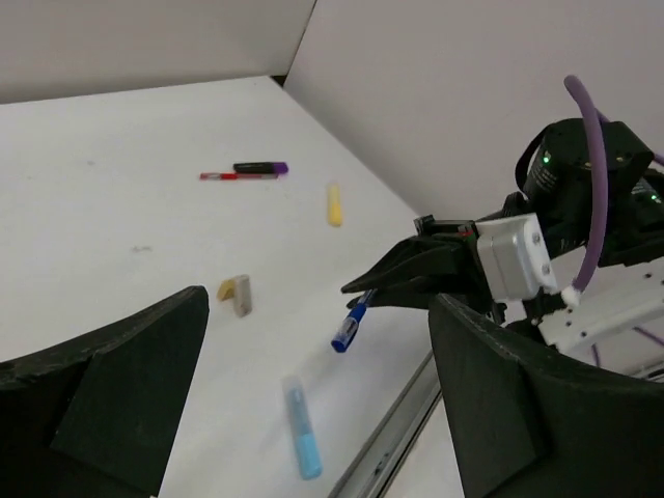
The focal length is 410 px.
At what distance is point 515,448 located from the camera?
3.09 inches

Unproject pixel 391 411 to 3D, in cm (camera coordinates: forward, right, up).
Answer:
(57.0, 8.4, -22.3)

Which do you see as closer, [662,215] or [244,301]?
[662,215]

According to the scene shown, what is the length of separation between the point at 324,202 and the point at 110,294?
418 mm

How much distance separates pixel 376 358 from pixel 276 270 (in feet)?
0.66

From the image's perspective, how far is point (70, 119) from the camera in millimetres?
618

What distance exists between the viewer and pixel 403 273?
0.33 meters

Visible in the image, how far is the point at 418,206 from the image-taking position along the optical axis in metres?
0.96

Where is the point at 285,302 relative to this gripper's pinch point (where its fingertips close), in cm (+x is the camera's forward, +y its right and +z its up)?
(44.9, -6.2, -5.6)

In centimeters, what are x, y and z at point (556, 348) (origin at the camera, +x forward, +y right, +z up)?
(53.9, 30.0, -12.7)

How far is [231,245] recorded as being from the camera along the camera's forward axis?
2.026 feet

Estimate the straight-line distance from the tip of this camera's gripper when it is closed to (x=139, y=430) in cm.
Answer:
7.0

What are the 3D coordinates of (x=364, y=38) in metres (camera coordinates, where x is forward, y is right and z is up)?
(0.882, 0.071, 0.466)

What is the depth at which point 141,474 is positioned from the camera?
0.10 m

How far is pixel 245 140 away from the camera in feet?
2.60

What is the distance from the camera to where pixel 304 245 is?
0.69m

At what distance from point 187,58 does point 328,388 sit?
0.67 meters

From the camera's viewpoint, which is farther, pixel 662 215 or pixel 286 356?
pixel 286 356

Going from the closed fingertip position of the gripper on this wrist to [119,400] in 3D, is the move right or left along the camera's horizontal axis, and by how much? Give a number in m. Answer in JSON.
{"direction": "left", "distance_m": 0.042}

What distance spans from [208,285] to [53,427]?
0.50m

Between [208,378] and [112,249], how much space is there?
0.21 m

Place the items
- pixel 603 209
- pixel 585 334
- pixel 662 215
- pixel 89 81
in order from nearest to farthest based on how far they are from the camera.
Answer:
pixel 603 209
pixel 662 215
pixel 585 334
pixel 89 81

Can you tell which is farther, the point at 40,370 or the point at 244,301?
the point at 244,301

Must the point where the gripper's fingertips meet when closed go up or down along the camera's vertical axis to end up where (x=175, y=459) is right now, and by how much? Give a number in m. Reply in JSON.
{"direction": "down", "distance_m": 0.194}

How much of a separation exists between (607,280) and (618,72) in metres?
0.38

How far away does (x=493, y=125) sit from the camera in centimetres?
79.8

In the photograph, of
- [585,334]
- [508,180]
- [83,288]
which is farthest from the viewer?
[508,180]
